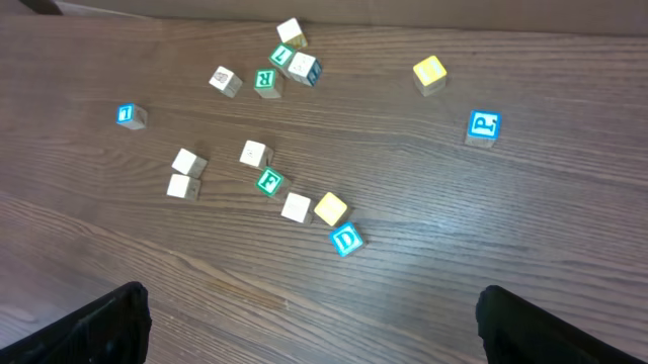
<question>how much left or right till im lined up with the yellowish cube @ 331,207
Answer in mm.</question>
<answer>11mm to the right</answer>
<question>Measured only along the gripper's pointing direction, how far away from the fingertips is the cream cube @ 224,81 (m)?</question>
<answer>0.419m</answer>
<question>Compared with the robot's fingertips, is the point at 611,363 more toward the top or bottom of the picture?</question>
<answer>bottom</answer>
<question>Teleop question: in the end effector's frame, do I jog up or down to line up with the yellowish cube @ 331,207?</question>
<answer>down</answer>
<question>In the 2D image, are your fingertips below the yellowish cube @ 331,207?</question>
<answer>yes</answer>
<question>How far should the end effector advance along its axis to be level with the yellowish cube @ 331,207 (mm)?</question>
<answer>263mm</answer>
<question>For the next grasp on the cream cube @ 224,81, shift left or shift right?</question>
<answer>left</answer>
